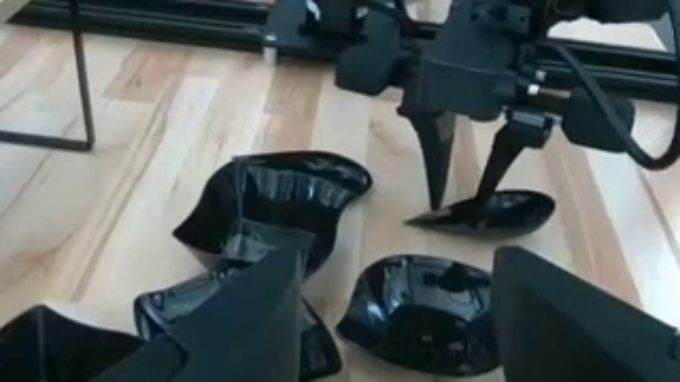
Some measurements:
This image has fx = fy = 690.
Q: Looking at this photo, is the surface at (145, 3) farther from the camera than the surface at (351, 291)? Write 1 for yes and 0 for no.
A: 1
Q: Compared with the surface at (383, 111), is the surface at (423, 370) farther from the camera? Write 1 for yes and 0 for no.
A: 0
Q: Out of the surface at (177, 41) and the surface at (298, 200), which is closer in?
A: surface at (298, 200)
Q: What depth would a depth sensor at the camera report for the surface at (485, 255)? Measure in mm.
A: 447
